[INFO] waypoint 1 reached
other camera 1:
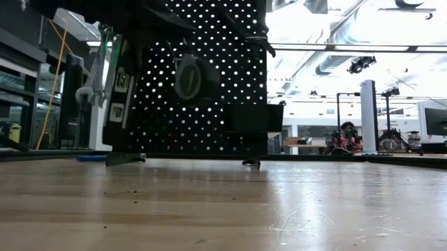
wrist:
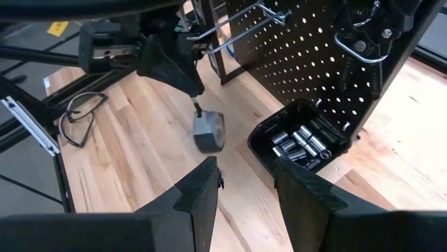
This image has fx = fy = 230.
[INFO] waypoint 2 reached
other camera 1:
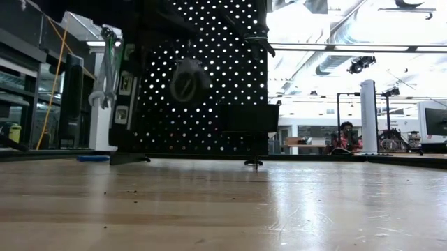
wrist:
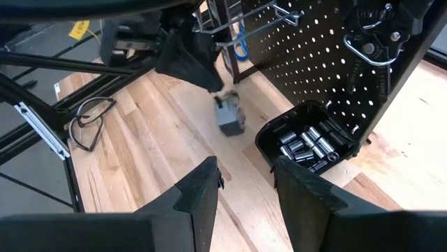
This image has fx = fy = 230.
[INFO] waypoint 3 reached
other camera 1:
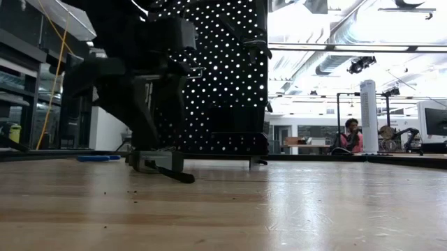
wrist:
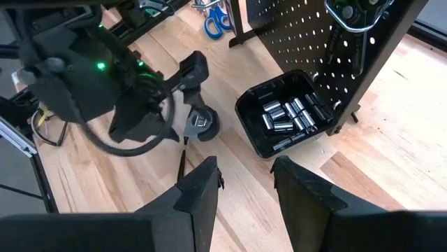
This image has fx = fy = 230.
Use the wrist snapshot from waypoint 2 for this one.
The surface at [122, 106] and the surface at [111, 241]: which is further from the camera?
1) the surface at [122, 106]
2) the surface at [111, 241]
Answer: 1)
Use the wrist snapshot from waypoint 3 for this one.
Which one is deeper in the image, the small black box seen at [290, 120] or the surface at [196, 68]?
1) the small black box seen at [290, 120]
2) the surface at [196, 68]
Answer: 1)
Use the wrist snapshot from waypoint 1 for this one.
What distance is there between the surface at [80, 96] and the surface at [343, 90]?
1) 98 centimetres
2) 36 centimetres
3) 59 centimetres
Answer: 3)
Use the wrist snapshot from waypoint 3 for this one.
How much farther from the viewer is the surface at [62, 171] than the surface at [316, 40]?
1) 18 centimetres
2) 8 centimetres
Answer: 1)
